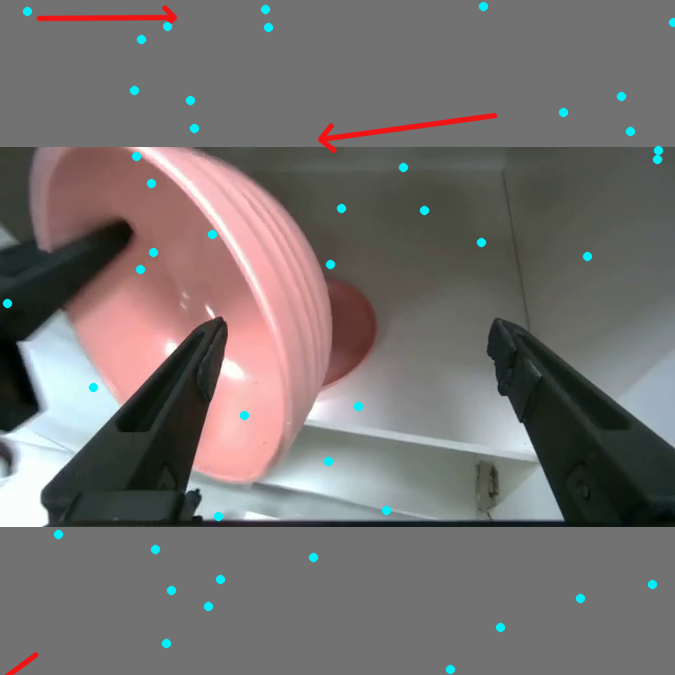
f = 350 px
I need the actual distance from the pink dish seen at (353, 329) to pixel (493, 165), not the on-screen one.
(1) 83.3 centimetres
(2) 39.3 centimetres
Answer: (2) 39.3 centimetres
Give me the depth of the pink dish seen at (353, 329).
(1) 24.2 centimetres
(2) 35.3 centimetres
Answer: (2) 35.3 centimetres
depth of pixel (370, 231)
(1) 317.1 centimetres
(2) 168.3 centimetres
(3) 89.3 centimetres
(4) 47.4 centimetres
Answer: (4) 47.4 centimetres
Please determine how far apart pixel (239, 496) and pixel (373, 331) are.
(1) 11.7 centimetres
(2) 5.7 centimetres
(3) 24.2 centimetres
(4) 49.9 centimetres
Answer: (4) 49.9 centimetres
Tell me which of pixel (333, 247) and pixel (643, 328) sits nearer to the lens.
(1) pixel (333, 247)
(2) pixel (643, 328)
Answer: (2) pixel (643, 328)
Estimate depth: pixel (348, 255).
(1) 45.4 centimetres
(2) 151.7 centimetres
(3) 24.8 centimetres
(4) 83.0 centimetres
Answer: (1) 45.4 centimetres
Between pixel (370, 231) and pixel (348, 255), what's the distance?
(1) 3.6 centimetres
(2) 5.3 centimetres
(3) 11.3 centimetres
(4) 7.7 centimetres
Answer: (2) 5.3 centimetres
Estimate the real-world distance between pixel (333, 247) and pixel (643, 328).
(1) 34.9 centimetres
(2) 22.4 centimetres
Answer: (1) 34.9 centimetres
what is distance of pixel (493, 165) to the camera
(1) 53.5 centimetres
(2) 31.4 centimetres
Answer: (1) 53.5 centimetres
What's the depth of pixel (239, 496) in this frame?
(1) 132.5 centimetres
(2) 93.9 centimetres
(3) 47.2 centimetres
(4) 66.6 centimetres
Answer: (4) 66.6 centimetres
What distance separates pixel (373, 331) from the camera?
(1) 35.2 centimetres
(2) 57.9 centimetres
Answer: (1) 35.2 centimetres
